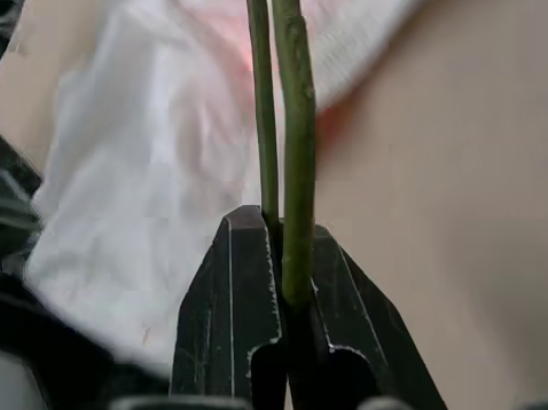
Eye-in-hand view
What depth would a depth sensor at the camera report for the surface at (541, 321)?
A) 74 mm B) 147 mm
B
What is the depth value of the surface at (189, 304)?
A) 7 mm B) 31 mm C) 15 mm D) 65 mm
D
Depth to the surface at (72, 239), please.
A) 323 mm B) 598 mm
A
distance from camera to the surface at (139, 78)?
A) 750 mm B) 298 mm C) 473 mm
B
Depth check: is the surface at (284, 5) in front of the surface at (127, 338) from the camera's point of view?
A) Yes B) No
A
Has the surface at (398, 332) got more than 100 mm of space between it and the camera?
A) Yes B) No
B
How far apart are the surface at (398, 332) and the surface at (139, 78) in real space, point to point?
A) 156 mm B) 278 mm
B
